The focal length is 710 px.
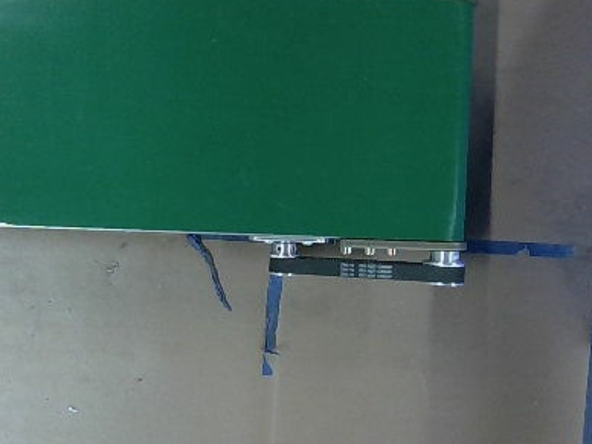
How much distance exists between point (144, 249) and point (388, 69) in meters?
0.21

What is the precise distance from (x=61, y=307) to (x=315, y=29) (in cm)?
26.1

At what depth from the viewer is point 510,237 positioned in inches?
20.64

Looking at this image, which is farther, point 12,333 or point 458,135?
point 12,333

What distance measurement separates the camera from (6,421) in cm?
49.7

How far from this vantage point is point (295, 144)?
1.442 ft

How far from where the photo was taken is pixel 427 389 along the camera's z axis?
1.712 feet

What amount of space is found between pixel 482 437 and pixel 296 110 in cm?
27.7

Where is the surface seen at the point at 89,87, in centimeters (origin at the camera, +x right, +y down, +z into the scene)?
(-12.7, -8.2, 42.9)

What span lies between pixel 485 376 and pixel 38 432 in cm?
32.7

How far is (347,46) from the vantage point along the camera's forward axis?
44.1 centimetres

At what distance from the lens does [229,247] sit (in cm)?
50.8

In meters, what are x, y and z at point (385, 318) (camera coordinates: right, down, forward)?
(0.064, 0.070, 0.518)

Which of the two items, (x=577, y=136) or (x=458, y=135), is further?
(x=577, y=136)

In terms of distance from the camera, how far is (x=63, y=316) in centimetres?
49.9

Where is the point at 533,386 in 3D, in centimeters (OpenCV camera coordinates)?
(17.2, 12.0, 52.8)

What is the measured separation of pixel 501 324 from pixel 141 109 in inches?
11.72

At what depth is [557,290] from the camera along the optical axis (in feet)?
1.73

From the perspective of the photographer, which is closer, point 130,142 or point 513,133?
point 130,142

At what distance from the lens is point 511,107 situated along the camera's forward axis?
1.714 ft

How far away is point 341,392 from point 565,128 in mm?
250
